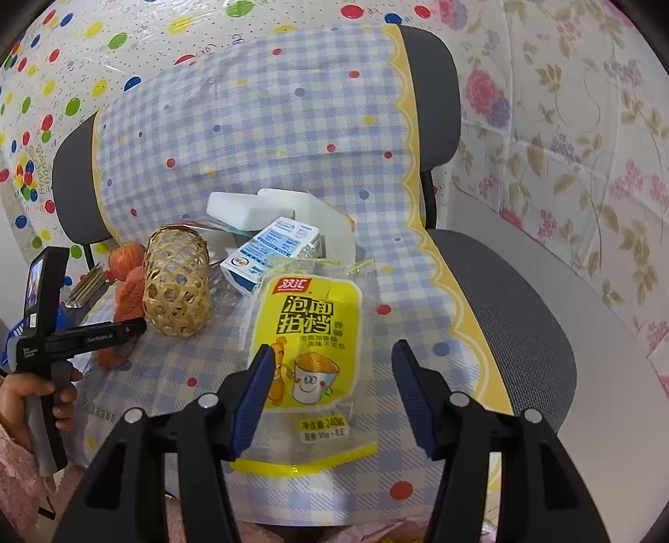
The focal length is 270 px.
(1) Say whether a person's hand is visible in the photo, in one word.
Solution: Yes
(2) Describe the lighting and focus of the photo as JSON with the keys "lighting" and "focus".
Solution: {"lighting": "bright enough to see clearly", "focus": "mostly sharp"}
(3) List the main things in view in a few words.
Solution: Chair, checked cloth, snack packet, woven basket, cartons, handheld gripper
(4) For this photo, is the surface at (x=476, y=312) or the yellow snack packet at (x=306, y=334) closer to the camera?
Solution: The yellow snack packet at (x=306, y=334)
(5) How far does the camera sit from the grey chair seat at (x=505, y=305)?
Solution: 228 mm
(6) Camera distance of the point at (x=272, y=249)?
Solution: 295 mm
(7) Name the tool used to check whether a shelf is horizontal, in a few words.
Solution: A spirit level
